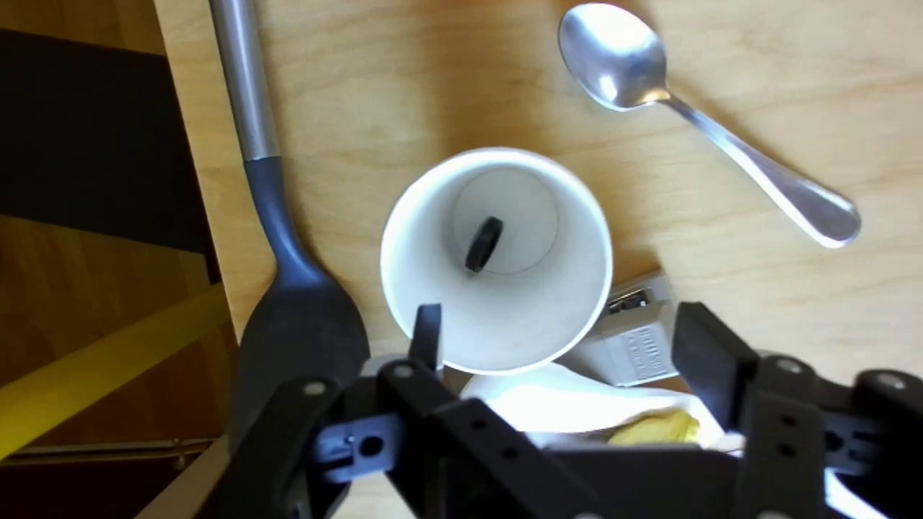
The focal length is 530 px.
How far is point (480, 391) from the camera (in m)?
0.263
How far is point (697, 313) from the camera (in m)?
0.151
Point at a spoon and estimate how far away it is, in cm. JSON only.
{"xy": [614, 55], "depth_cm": 26.6}
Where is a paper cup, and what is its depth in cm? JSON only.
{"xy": [520, 307], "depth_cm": 25.3}
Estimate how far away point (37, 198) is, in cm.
115.9
